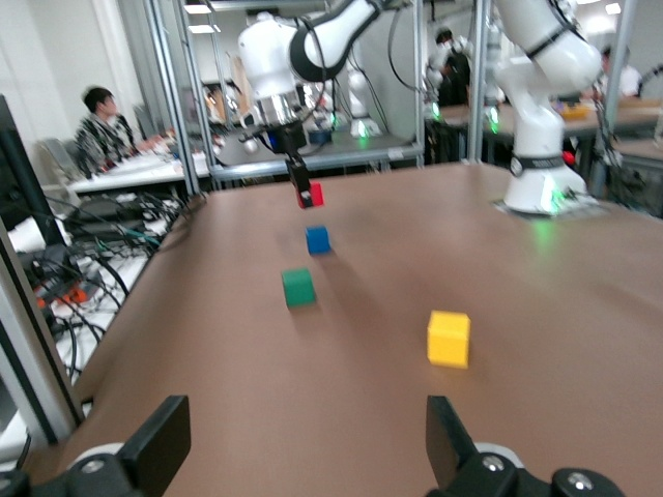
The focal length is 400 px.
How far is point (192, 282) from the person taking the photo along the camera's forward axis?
837 millimetres

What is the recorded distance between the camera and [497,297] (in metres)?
0.680

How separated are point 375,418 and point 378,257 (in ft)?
1.509

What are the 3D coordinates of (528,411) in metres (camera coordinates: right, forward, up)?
(0.218, 0.449, -0.179)

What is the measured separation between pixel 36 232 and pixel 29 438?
85.6cm

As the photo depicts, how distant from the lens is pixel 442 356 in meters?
0.533

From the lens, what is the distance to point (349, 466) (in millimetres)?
404

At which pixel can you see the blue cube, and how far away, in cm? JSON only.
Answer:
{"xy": [319, 240], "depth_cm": 91.8}

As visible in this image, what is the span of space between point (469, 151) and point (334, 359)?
1410mm

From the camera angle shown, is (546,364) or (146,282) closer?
(546,364)

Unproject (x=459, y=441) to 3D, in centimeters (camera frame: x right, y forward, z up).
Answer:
(3.6, 11.6, -5.5)

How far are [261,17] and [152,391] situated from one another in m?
0.646

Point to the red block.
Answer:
(317, 194)

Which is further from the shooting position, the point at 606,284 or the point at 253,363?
the point at 606,284

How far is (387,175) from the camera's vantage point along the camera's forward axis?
162.4 centimetres

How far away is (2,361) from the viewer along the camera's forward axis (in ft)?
1.295

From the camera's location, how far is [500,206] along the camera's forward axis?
1.129m

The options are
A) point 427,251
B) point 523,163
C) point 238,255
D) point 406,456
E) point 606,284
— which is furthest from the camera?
point 523,163

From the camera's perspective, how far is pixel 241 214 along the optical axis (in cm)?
126.9
